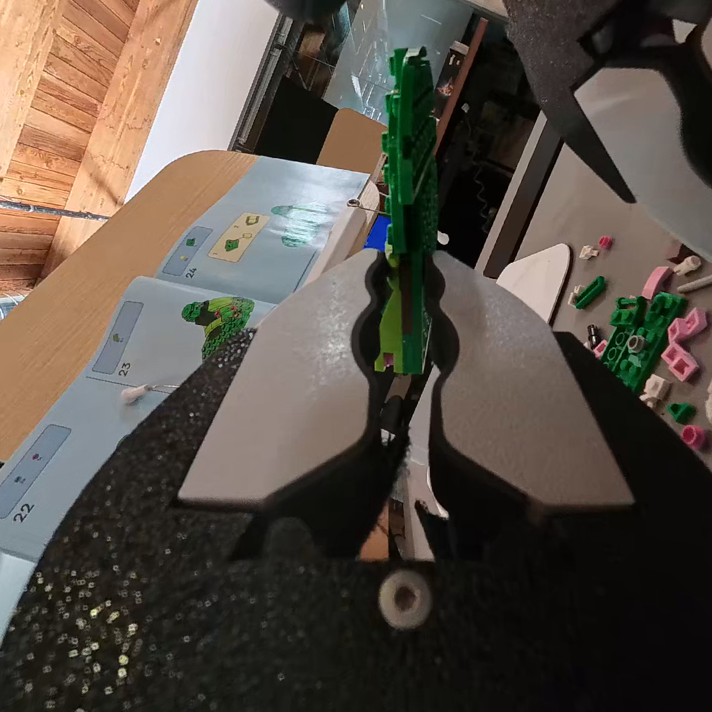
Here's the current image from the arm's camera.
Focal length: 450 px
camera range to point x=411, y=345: 0.135 m
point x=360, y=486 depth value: 0.077 m
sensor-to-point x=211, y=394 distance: 0.084 m
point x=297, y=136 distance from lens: 1.549 m
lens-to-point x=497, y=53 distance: 3.320 m
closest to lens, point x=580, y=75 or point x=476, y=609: point x=476, y=609
